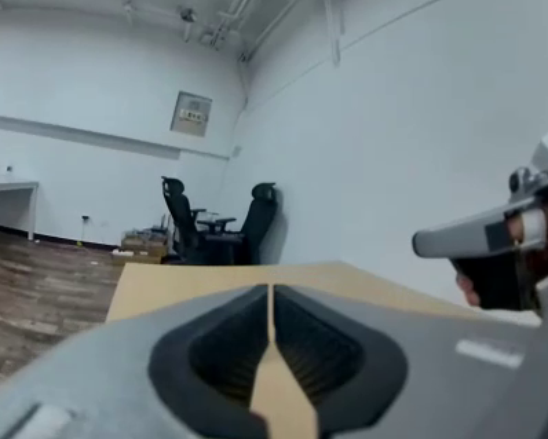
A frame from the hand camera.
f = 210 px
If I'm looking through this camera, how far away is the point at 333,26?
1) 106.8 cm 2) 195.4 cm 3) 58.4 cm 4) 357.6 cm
1)

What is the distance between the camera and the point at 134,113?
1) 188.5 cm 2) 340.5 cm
1)

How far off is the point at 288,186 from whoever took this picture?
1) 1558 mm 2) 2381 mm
1)

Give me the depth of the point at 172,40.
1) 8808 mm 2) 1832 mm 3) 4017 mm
2)

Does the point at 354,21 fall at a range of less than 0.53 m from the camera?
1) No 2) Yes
1)

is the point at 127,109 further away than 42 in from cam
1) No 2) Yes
2)

